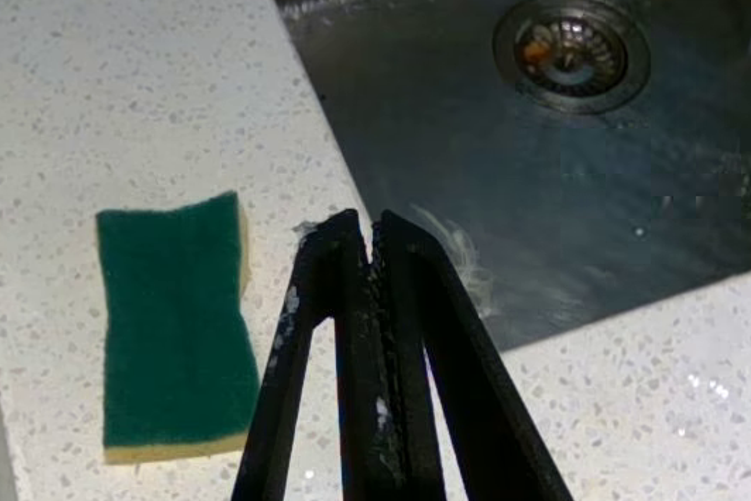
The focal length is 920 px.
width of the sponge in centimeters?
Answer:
5.3 cm
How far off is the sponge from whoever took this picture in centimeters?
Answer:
33.9 cm
